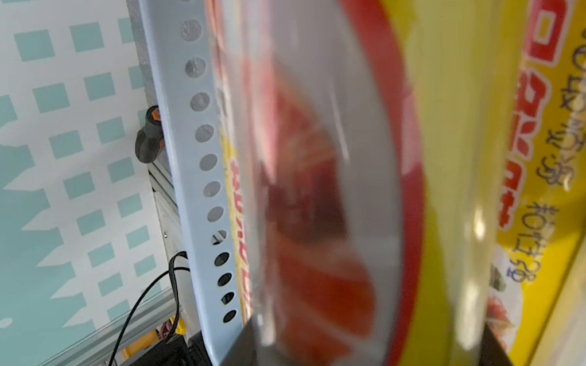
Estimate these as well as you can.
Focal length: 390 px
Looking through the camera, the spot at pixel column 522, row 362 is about 4.6 in away.
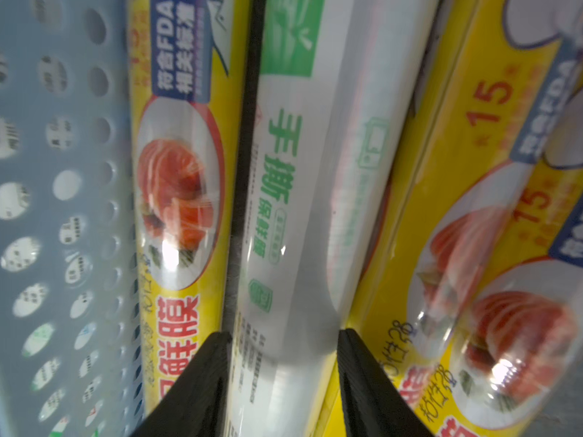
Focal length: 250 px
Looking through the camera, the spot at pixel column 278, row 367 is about 3.5 in away.
